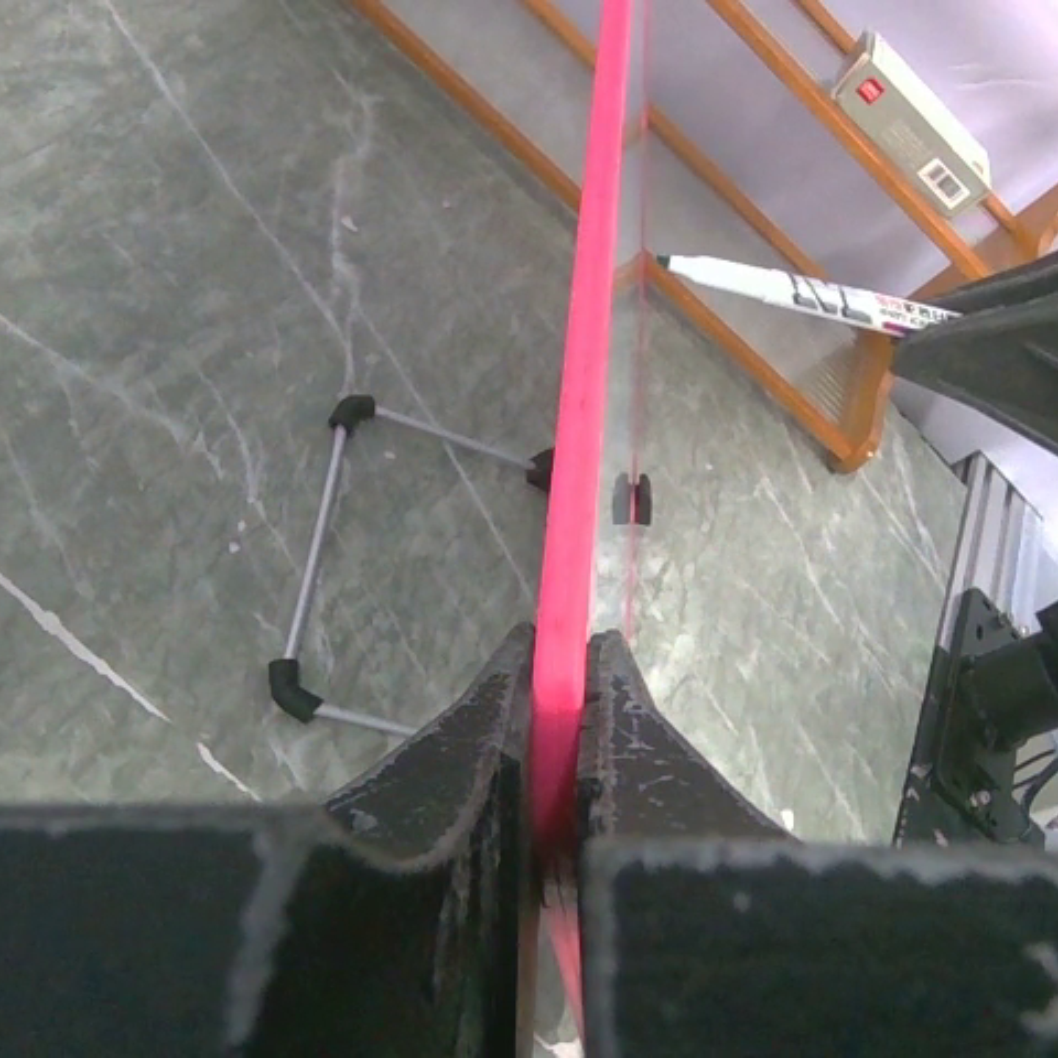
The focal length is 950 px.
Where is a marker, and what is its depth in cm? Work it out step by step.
Position in the image: (856, 307)
Edges: (659, 261), (931, 325)
Size in the image = sqrt((931 - 659)^2 + (325 - 261)^2) = 279 px
True size ≈ 8.1 cm
Depth = focal length * true size / size in the image = 950 * 8.1 / 279 = 27.6 cm
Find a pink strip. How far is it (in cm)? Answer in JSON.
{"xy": [563, 605], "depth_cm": 11.7}
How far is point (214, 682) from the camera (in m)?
0.344
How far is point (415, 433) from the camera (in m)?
0.455
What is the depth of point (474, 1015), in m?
0.061
